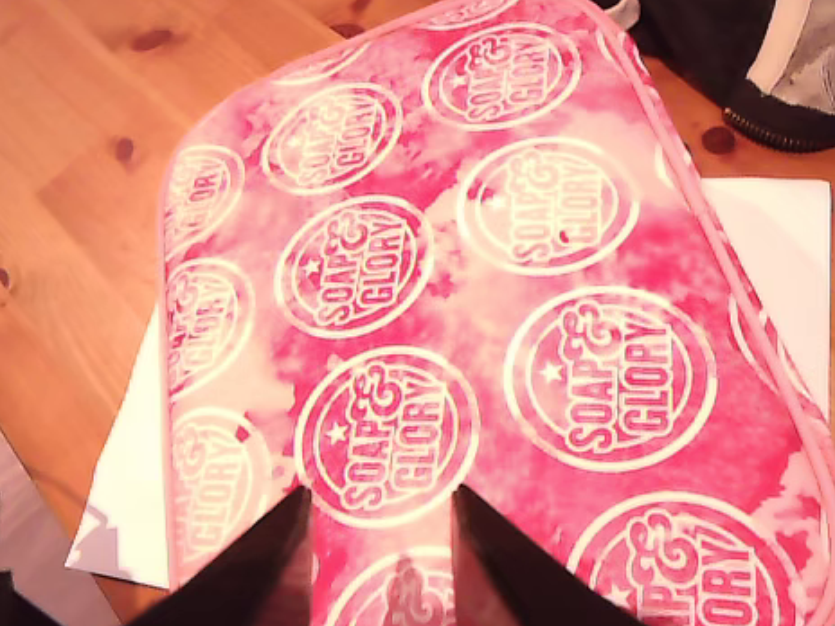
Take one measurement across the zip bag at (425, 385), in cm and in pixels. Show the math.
Real size ≈ 17.8 cm
Edges: (167, 450), (759, 302)
Size in pixels = √((759 − 167)² + (450 − 302)²) = 610 px
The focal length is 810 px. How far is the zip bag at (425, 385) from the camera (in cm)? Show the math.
Distance from the camera = focal length × real size ÷ size in pixels = 810 × 17.8 ÷ 610 = 23.6 cm
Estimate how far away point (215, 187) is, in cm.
30.0
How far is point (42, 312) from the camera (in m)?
0.433
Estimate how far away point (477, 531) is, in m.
0.112
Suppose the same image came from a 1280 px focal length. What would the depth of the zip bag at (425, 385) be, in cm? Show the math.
Distance from the camera = focal length × real size ÷ size in pixels = 1280 × 17.8 ÷ 610 = 37.4 cm
